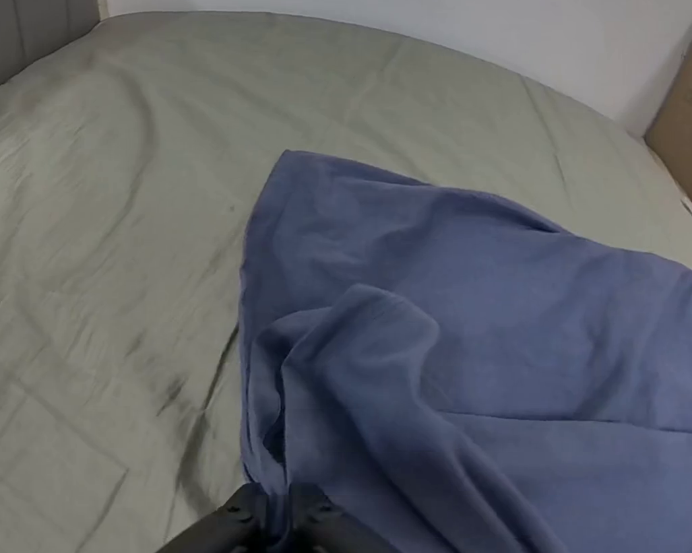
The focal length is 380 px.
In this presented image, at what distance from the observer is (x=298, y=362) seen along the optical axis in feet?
0.551

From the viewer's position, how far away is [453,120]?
0.460m

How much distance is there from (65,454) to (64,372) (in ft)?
0.153

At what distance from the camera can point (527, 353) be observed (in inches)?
8.76

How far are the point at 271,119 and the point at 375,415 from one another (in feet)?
1.022

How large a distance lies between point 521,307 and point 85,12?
3.299 ft

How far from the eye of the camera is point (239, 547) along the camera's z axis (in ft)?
0.212

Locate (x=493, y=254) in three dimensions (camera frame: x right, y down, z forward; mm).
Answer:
(107, -17, 268)

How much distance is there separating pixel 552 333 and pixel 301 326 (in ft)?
0.564

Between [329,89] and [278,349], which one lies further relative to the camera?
[329,89]

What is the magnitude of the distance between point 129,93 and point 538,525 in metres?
0.527

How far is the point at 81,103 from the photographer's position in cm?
34.7

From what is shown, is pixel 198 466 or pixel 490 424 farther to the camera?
pixel 490 424

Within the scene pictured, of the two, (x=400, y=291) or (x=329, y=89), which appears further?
(x=329, y=89)

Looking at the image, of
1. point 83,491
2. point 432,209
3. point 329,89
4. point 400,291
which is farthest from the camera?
point 329,89

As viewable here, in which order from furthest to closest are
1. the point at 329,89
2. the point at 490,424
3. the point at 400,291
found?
the point at 329,89, the point at 400,291, the point at 490,424

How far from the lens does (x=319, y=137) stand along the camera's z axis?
0.352m

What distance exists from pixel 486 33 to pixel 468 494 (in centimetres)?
99.1

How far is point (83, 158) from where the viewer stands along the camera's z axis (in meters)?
0.276

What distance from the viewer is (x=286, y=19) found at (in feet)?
2.347

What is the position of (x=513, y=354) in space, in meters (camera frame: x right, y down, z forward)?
(0.103, 0.045, 0.219)

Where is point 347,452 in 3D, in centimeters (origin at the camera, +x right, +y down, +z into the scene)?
(0.2, 7.4, 15.2)

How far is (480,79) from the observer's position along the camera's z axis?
657 mm
